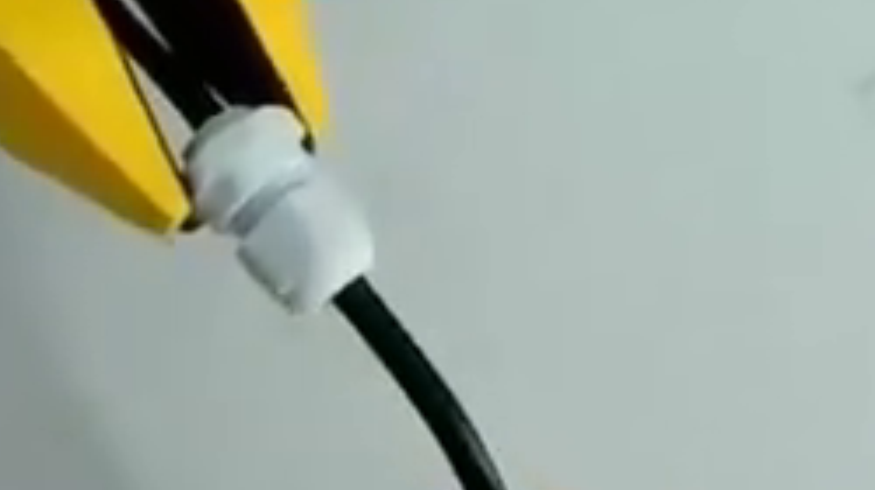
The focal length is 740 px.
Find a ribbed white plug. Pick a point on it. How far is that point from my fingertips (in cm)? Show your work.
Where the fingertips would meet: at (496, 485), depth ~ 12.5 cm
Ribbed white plug: at (274, 215), depth ~ 10.3 cm
Forward = object depth - fingertip depth = 10.3 - 12.5 = -2.2 cm
Right of the fingertips ~ -3.2 cm
Down from the fingertips ~ -5.2 cm
Straight-line distance = sqrt(forward**2 + right**2 + down**2) = sqrt((-2.2)**2 + (-3.2)**2 + (-5.2)**2) = 6.5 cm
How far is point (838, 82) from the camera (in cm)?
49.5
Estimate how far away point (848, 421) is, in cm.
28.9
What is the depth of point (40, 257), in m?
0.29
